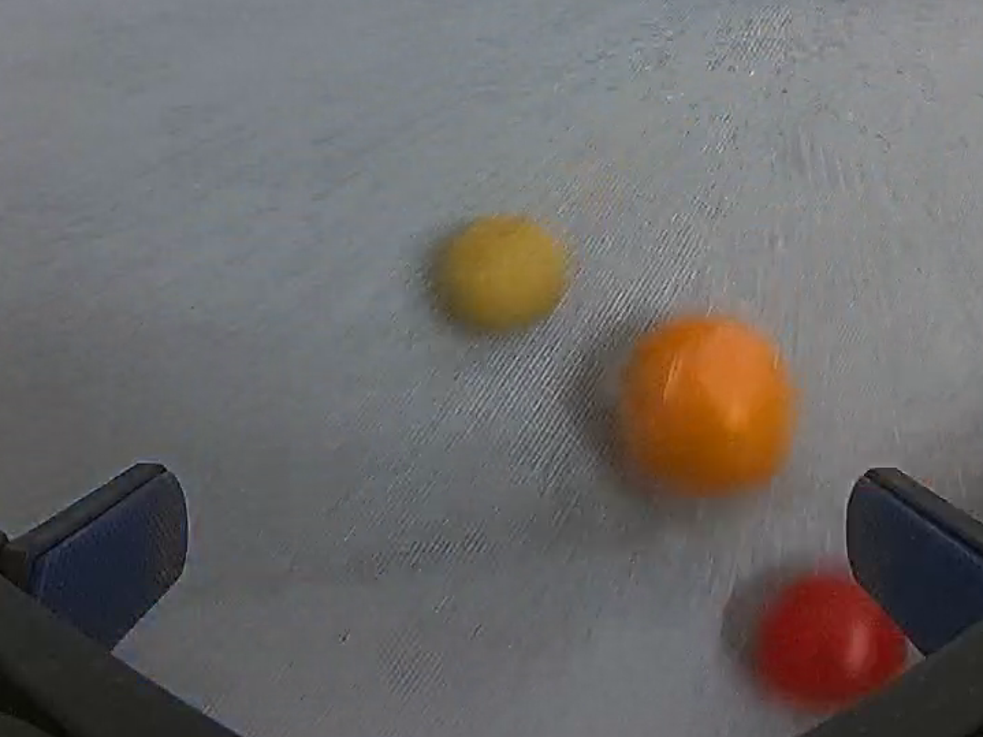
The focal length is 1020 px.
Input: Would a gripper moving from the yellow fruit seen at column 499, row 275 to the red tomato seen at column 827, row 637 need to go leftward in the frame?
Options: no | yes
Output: no
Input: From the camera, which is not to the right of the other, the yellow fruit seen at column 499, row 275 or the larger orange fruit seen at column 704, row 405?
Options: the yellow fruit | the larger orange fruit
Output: the yellow fruit
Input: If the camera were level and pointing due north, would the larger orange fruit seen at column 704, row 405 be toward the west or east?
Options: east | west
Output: east
